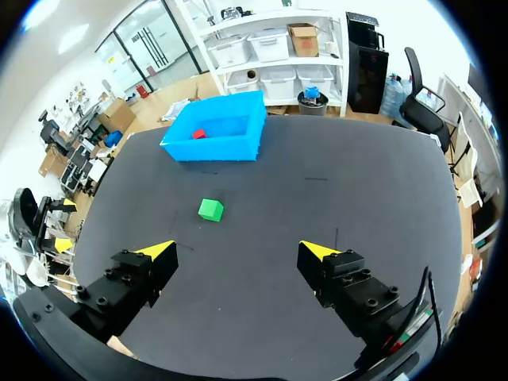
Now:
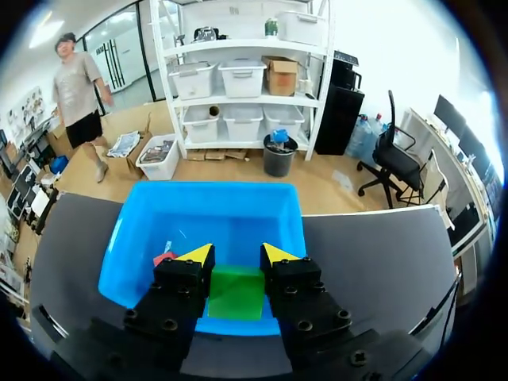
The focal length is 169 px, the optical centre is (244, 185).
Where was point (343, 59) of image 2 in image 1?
[362, 20]
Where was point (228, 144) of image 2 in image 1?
[268, 102]
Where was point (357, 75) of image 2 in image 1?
[379, 35]
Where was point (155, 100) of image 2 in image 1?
[200, 72]
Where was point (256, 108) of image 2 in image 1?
[289, 69]
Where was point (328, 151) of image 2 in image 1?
[362, 109]
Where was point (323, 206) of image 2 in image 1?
hidden
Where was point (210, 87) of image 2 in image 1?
[245, 55]
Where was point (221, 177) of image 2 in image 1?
hidden
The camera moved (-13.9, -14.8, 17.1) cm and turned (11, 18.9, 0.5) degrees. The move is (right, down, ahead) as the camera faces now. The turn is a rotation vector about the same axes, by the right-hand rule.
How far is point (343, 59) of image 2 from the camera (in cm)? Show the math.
In image 1: (362, 20)
Lens distortion: too large to triangulate
Estimated depth ≈ 90.3 cm
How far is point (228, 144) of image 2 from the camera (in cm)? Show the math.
In image 1: (268, 102)
Lens distortion: too large to triangulate
Estimated depth ≈ 131.5 cm
